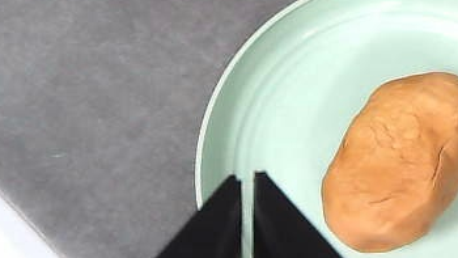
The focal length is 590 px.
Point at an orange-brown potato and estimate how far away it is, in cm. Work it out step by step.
Location: (410, 148)
Edges: (353, 246), (453, 74)
Span in pixels = √((453 - 353)² + (246 - 74)²) = 199 px
True span ≈ 8.8 cm
Distance from the camera = focal length × true span / span in pixels = 590 × 8.8 / 199 = 26.1 cm
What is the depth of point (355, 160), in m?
0.258
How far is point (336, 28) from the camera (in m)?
0.334
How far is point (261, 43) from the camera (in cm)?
33.2
